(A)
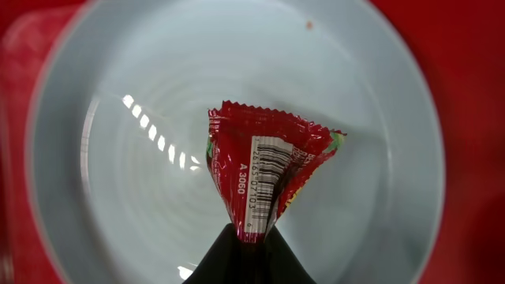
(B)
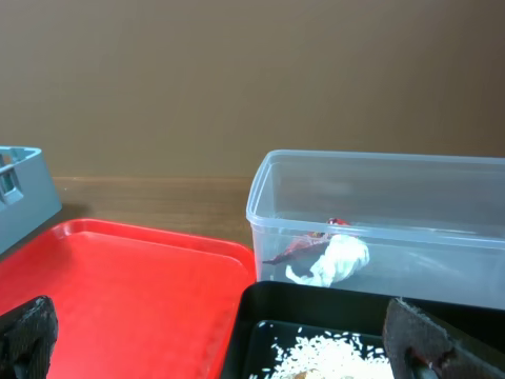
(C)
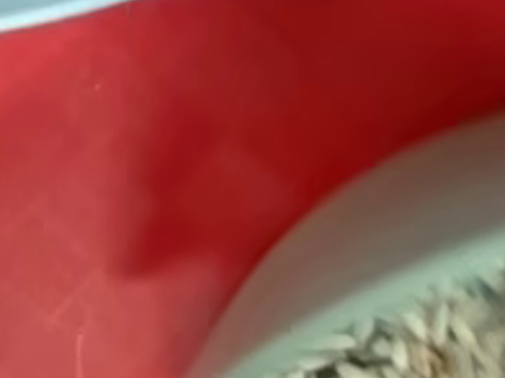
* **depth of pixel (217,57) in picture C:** 98 mm
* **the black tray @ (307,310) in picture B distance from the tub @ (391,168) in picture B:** 212 mm
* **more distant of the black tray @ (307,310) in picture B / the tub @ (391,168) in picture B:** the tub
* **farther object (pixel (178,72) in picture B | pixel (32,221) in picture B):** pixel (178,72) in picture B
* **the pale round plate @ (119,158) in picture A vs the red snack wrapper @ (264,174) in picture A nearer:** the red snack wrapper
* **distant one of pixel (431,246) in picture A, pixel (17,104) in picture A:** pixel (17,104) in picture A
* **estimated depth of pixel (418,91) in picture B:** 558 mm
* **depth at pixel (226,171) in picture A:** 91 mm
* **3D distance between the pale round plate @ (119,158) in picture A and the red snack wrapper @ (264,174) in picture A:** 87 mm
